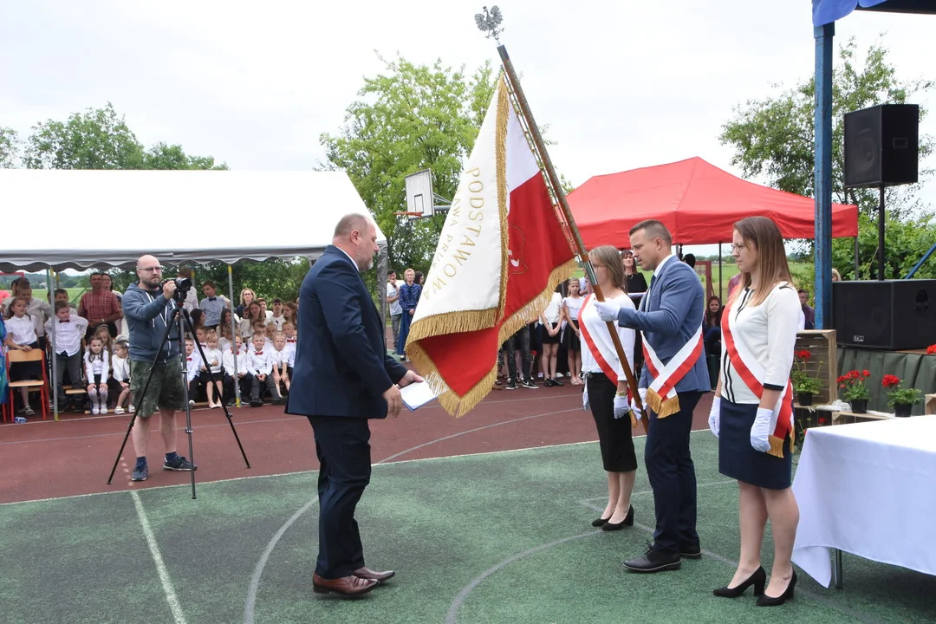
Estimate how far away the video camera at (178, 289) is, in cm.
623.8
